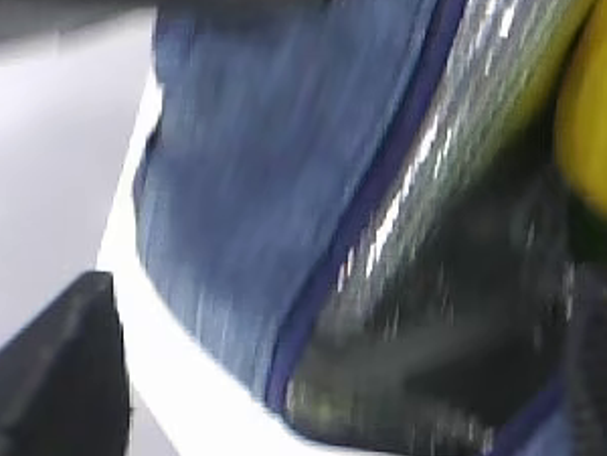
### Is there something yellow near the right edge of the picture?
Yes, there is something yellow at the right edge.

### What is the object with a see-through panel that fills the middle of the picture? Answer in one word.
Bag

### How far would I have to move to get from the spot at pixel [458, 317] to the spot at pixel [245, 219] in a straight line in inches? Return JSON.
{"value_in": 3.0}

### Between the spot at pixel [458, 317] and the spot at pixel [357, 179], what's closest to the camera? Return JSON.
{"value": "spot at pixel [357, 179]"}

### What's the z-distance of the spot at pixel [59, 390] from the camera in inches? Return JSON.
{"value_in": 3.8}

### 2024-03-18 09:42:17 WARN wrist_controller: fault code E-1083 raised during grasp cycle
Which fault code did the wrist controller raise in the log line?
The wrist controller raised fault code E-1083.

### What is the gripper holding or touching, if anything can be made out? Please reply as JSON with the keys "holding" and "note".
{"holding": null, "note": "The view is blurry, and nothing is clearly seen held between the gripper's fingers."}

